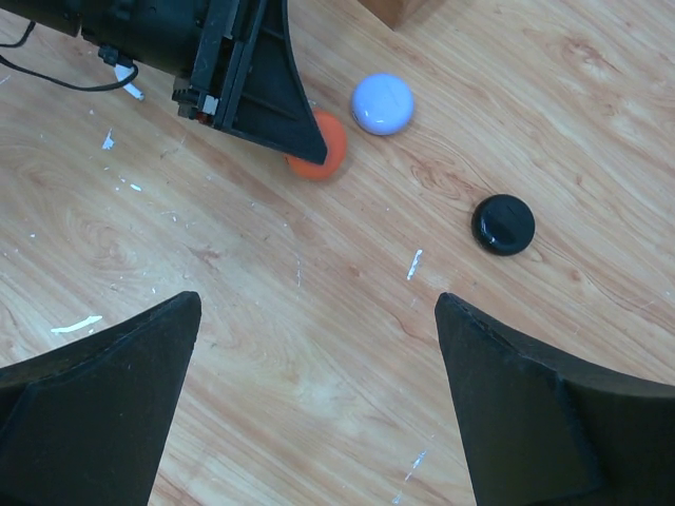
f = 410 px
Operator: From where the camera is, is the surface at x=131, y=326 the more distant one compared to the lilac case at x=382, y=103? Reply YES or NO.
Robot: NO
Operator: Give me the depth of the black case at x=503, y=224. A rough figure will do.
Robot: Roughly 31 cm.
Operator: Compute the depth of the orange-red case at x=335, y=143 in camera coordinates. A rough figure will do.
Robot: 30 cm.
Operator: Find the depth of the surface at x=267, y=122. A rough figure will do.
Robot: I'd estimate 26 cm.
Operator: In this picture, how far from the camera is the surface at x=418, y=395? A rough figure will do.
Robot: 30 cm.
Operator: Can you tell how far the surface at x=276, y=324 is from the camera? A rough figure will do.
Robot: Maybe 30 cm.
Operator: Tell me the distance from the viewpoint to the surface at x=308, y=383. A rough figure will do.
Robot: Maybe 30 cm.
